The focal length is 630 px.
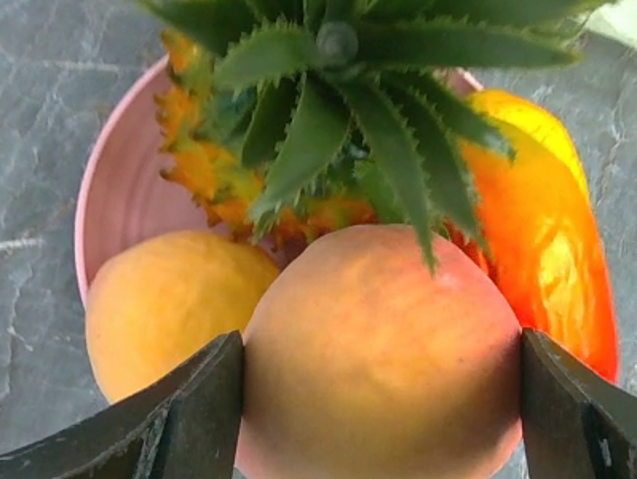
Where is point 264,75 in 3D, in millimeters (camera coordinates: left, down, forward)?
(9, -29, 113)

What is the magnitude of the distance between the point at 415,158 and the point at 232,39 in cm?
5.6

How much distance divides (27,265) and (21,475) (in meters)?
0.224

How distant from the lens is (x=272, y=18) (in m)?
0.136

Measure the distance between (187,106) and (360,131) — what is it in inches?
2.90

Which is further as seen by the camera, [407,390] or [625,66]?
[625,66]

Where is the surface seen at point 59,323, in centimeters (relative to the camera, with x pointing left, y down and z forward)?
(10.9, 3.6, 27.6)

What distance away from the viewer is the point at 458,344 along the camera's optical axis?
5.10 inches

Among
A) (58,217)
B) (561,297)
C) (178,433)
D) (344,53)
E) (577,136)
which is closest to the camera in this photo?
(178,433)

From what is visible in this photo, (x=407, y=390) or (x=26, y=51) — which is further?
(x=26, y=51)

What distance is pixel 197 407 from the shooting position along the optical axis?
10.6 centimetres

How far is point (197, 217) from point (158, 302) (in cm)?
8.5

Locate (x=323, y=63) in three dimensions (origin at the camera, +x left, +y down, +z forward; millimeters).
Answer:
(-1, -38, 140)

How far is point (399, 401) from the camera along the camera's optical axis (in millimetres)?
125

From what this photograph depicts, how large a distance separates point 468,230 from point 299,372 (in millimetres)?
47

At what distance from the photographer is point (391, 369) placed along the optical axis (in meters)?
0.127

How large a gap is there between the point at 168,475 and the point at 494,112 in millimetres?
187

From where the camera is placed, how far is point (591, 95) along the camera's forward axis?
0.321m

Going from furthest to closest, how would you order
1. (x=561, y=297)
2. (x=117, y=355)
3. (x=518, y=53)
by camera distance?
(x=117, y=355)
(x=561, y=297)
(x=518, y=53)

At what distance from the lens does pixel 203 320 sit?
0.203 meters

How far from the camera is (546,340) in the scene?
0.131 meters

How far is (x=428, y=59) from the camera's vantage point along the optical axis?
0.431ft
